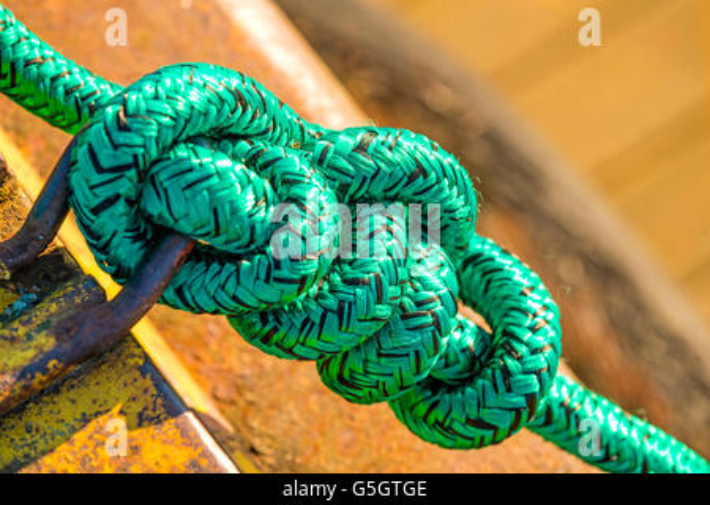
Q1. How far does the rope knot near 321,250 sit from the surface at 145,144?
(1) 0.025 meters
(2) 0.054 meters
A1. 2

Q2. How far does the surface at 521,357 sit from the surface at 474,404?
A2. 0.020 meters

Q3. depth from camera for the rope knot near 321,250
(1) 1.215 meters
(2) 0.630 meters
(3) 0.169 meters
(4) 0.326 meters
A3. 4

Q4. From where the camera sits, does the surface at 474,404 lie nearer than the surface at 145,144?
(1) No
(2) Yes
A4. 1

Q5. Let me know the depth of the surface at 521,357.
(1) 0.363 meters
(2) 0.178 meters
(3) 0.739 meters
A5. 1

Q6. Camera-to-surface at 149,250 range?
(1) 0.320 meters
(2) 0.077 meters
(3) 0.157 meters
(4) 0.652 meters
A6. 1

